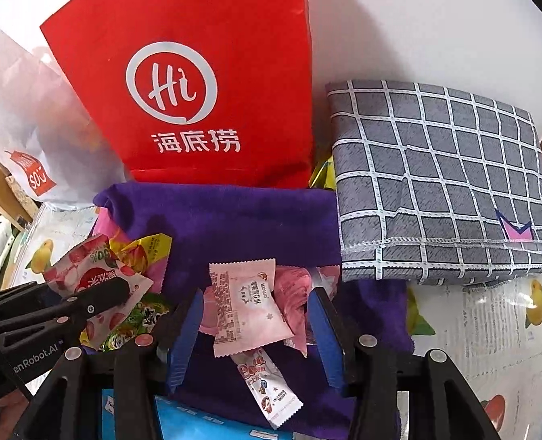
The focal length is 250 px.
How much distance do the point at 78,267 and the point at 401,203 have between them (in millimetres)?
265

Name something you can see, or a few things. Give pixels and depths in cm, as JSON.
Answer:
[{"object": "folded grey checked cloth", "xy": [441, 180], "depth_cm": 20.9}, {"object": "red paper bag", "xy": [203, 96], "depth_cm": 17.8}, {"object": "small white sachet", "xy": [271, 390], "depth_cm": 13.7}, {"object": "purple towel", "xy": [235, 217], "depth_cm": 26.9}, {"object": "crumpled pink wrapper", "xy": [291, 289], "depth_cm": 17.1}, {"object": "pale pink packet", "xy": [247, 305], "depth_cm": 16.4}]

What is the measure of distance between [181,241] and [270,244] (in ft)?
0.324

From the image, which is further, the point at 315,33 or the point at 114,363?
the point at 315,33

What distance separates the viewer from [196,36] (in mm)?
134

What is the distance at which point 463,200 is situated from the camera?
0.652 ft

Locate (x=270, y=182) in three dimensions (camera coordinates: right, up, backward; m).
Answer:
(-0.001, 0.040, -0.264)

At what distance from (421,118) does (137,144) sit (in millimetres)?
325

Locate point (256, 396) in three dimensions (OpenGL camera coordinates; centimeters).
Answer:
(-0.9, -12.8, -14.8)

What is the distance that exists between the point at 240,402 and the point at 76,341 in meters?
0.129

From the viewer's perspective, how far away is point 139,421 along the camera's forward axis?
0.038 meters

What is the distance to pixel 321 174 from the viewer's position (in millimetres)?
256

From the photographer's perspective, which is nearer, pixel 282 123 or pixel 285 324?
pixel 285 324

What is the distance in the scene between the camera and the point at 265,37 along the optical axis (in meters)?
0.135

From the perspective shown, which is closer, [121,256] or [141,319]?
[141,319]

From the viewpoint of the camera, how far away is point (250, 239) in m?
0.255

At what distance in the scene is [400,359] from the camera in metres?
0.067

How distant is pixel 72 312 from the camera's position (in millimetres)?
99
